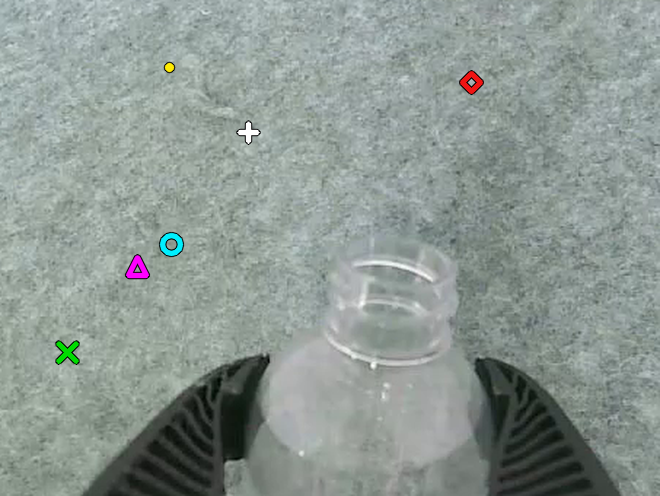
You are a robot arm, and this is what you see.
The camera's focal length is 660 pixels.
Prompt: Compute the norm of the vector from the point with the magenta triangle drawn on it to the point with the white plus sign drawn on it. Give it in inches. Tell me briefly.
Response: Approximately 2.6 inches.

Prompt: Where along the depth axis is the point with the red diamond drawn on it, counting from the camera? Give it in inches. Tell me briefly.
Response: Looks like 9.6 inches.

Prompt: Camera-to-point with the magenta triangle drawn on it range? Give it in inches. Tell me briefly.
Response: Maybe 10.1 inches.

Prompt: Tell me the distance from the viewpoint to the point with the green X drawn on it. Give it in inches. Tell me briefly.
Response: Roughly 9.9 inches from the viewpoint.

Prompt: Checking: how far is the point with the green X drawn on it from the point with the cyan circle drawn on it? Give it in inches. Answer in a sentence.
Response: That's roughly 2.1 inches.

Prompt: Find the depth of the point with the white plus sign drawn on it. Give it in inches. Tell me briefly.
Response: 10.3 inches, roughly.

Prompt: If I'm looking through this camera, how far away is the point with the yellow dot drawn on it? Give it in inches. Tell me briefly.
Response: 11.2 inches or so.

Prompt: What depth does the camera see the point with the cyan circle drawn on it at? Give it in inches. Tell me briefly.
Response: Depth: 10.1 inches.

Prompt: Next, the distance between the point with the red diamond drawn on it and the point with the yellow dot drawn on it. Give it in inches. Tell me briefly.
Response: About 5.0 inches apart.

